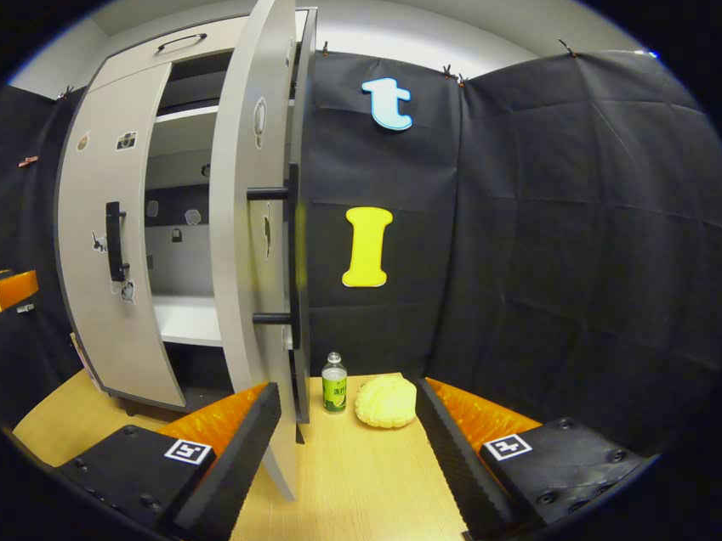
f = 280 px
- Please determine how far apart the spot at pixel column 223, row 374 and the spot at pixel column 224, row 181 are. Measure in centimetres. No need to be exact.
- About 62 centimetres.
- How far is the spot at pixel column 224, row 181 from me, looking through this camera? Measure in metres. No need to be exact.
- About 0.13 metres.
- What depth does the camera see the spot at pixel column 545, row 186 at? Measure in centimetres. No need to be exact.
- About 63 centimetres.
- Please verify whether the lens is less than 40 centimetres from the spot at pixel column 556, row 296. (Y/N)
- N.
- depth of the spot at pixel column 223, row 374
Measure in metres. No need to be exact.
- About 0.57 metres.
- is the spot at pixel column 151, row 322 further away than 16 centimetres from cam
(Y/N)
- Y.
